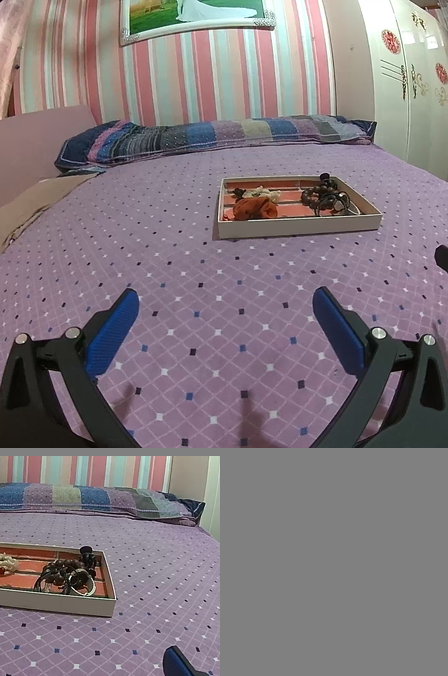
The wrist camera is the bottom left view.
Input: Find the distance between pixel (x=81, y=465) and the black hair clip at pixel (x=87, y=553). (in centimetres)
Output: ~142.1 centimetres
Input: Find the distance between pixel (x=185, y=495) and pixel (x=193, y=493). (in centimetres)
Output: ~11.3 centimetres
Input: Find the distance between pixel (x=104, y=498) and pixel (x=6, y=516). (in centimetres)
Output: ~56.0 centimetres
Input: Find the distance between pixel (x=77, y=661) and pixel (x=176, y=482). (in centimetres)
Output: ~181.2 centimetres
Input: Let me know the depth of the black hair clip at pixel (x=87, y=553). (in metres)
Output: The depth is 0.543 metres.
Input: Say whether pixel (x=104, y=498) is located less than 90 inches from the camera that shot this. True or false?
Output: true
